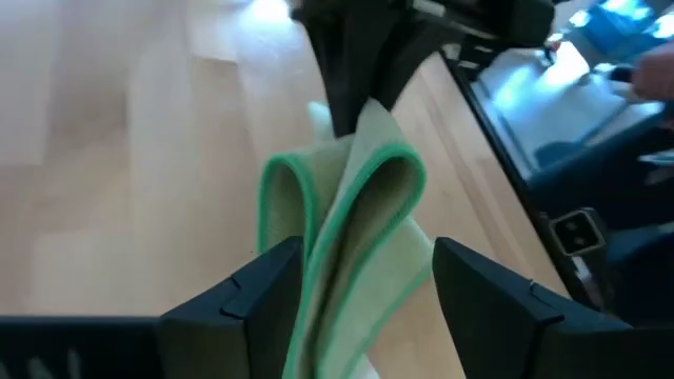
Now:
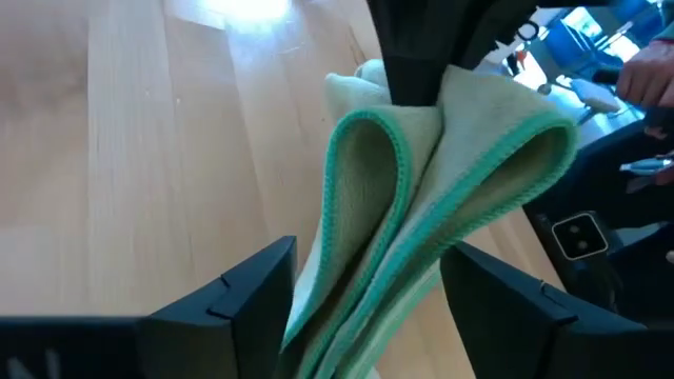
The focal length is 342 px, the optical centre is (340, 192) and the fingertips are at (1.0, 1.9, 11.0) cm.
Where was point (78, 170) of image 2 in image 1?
[122, 186]
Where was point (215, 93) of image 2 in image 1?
[230, 117]
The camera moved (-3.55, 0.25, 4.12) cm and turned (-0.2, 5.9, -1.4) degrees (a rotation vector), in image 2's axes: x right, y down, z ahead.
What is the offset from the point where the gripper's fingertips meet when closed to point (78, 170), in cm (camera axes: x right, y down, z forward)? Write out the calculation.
Same point in image 1: (122, 186)
Lens distortion: small
Without the rotation = (122, 186) rotated by (0.2, -5.9, 1.4) degrees = (69, 178)
Parallax in x = 69 − 78 = -9 px, too small to triangulate
Depth ≈ 17.6 cm
Right of the camera ≈ -13.7 cm
Down from the camera ≈ -1.2 cm
From the fingertips = (right, down, depth) − fingertips = (-13.7, -1.2, 17.6) − (1.0, 1.9, 11.0) = (-14.7, -3.1, 6.6) cm
If I closed now, would that point be between the fingertips? no
